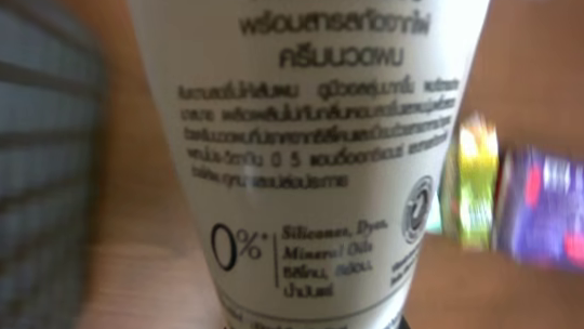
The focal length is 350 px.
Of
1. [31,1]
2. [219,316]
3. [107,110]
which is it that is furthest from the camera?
[219,316]

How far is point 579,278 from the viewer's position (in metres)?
0.469

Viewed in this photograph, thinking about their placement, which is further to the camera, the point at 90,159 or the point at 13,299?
the point at 90,159

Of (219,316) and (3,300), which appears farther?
(219,316)

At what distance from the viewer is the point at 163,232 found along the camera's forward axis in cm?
40.4

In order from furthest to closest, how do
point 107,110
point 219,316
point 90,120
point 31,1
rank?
point 219,316
point 107,110
point 90,120
point 31,1

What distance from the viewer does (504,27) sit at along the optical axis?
42.3 cm

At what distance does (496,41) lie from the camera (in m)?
0.424

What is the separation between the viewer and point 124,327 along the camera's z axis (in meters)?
0.410

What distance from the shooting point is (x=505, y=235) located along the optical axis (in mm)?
397

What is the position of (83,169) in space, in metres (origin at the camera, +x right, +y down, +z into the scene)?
(-0.181, 0.004, 0.313)

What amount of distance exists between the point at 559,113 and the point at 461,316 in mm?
299

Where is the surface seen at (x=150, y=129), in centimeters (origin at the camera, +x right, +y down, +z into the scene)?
(-15.4, -3.8, 39.2)

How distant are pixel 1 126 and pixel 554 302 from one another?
24.74 inches

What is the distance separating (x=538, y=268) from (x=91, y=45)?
0.586 meters

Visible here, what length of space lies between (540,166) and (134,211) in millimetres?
461

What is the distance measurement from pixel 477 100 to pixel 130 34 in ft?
1.348

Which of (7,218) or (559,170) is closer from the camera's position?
(7,218)

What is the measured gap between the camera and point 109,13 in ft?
1.236

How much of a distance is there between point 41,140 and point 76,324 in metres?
0.258

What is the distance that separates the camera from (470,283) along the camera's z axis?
452 mm

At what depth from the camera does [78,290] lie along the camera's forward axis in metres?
0.361

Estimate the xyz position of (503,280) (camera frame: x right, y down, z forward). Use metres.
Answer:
(0.285, 0.157, 0.457)
